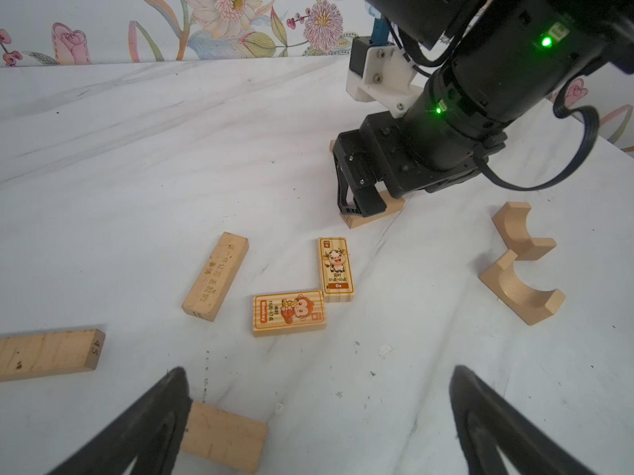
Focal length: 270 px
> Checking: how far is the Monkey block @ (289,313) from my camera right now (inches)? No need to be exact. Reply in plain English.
In this image, the depth of the Monkey block @ (289,313) is roughly 9 in.
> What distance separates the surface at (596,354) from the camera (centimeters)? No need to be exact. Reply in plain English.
Seen from the camera, the surface at (596,354) lies at a depth of 25 cm.
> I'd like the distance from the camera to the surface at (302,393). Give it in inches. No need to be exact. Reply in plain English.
The surface at (302,393) has a depth from the camera of 8 in.
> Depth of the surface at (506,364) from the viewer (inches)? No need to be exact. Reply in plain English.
The range from the camera to the surface at (506,364) is 9 in.
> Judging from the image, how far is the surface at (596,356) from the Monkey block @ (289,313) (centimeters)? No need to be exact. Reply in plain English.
In the real scene, the surface at (596,356) and the Monkey block @ (289,313) are separated by 29 cm, point to point.
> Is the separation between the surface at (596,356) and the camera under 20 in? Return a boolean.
true
